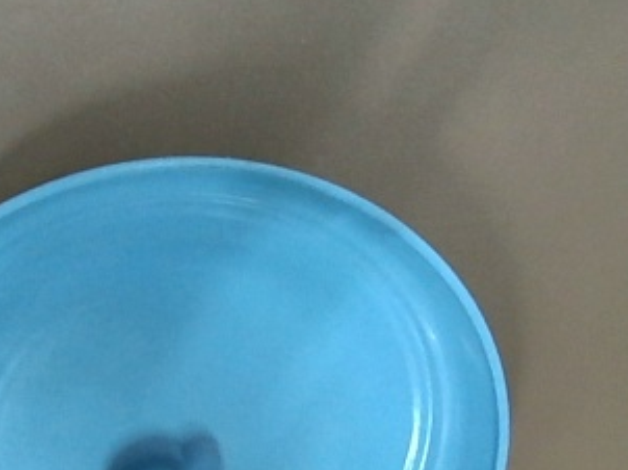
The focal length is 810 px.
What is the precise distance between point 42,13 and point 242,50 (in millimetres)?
53

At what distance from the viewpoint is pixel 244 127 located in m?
0.22

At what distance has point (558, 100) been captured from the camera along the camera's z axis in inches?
9.59

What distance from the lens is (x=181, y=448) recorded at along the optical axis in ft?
0.81

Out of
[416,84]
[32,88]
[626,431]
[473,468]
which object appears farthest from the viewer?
[626,431]

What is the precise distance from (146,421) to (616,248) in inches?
6.19

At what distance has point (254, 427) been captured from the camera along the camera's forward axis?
0.25 meters

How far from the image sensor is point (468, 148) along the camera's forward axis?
0.794 feet

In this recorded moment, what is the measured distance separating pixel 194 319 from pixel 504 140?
0.344 ft

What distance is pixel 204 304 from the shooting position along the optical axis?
23.4cm

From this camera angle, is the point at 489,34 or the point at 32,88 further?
the point at 489,34

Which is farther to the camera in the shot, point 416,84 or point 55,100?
point 416,84

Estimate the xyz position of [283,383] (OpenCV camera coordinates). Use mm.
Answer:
(-10, 46, 249)

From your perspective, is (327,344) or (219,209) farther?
(327,344)

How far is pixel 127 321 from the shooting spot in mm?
230

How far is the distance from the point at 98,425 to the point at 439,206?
0.12 meters

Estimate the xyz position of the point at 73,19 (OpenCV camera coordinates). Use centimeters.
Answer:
(-6.2, -5.5, 20.3)

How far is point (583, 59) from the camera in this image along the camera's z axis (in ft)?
0.79

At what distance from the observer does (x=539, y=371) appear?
274 millimetres

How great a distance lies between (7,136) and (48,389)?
0.250ft

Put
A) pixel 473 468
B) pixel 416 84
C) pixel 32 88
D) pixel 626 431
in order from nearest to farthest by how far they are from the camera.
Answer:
pixel 32 88, pixel 416 84, pixel 473 468, pixel 626 431

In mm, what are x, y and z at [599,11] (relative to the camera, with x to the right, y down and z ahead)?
(79, -63, 238)

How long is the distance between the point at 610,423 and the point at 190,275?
159mm
